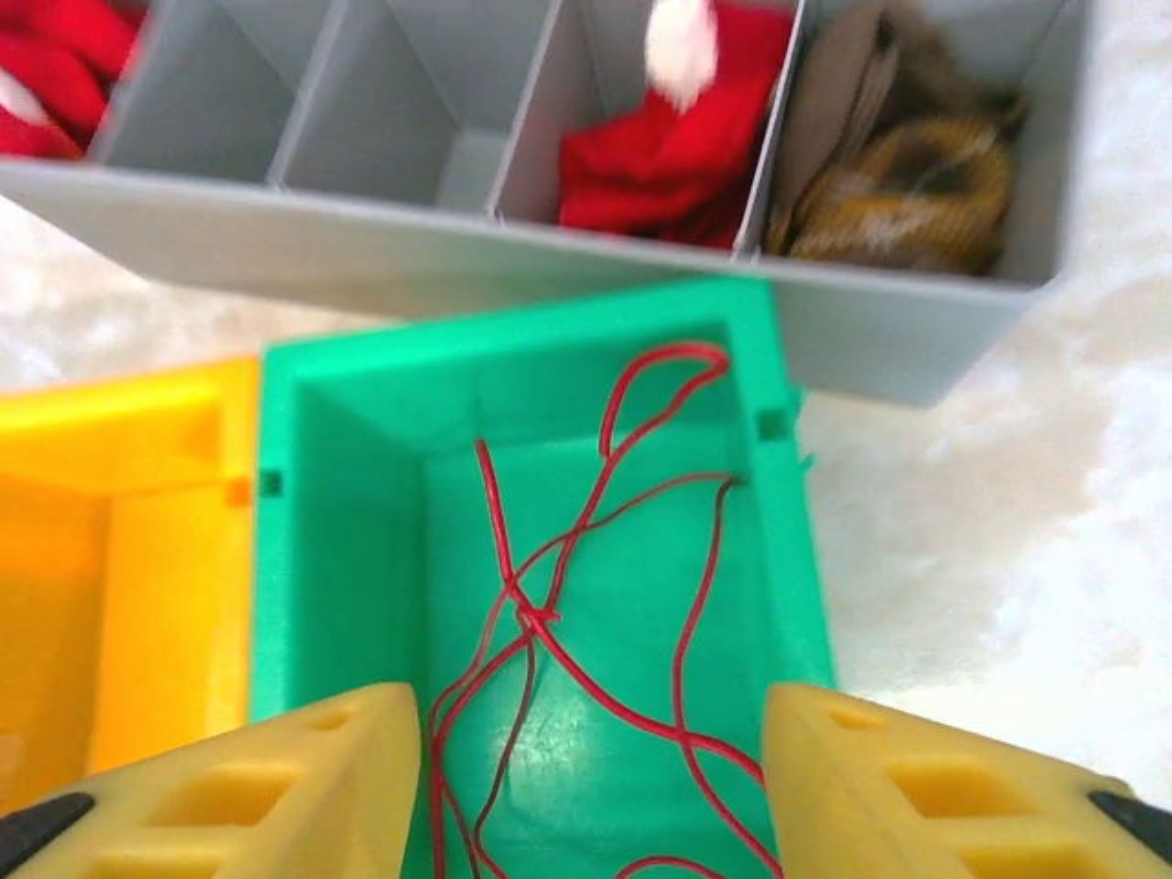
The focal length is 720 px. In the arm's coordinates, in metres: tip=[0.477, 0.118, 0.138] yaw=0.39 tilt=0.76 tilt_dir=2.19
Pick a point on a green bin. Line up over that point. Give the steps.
Green bin: at (513, 339)
Where the gripper would land: (676, 685)
Gap right in the image ≈ -0.027 m
Gap up in the image ≈ 0.076 m
Image right, in the arm's axes = (cos(yaw), sin(yaw)) = (cos(0.39), sin(0.39)) = (0.925, 0.380)
Image up, in the arm's axes = (-sin(yaw), cos(yaw)) = (-0.380, 0.925)
Move = gap right * image right + gap up * image up = -0.027 * (0.925, 0.380) + 0.076 * (-0.380, 0.925) = (-0.054, 0.060) m
Target = tip + move = (0.477, 0.118) + (-0.054, 0.060) = (0.423, 0.178) m
Length of the move = sqrt((-0.054)^2 + 0.060^2) = 0.081 m
Lined up before the move (within 0.02 m)? 0.081 >= 0.02, so no
